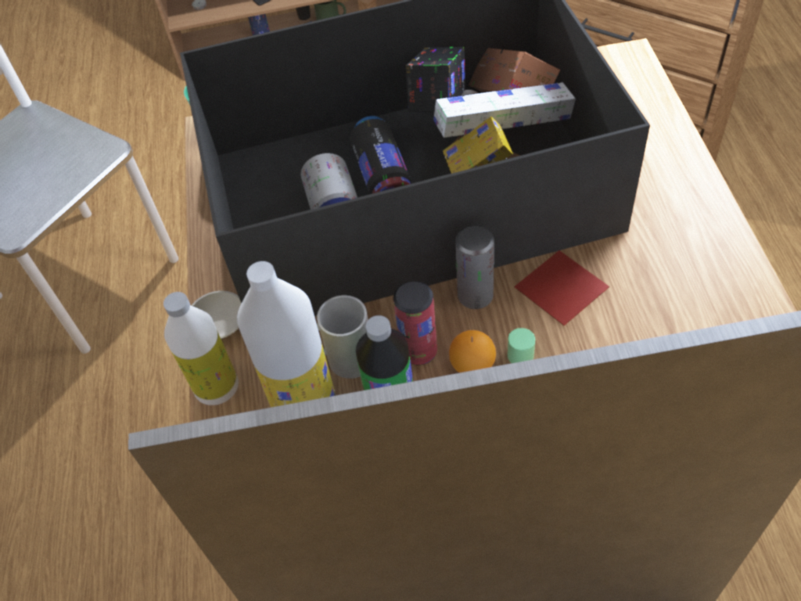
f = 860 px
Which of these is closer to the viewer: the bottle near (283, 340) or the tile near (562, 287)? The bottle
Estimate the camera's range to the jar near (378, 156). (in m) 1.34 m
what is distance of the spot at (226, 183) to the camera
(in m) 1.47 m
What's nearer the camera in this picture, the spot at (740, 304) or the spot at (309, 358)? The spot at (309, 358)
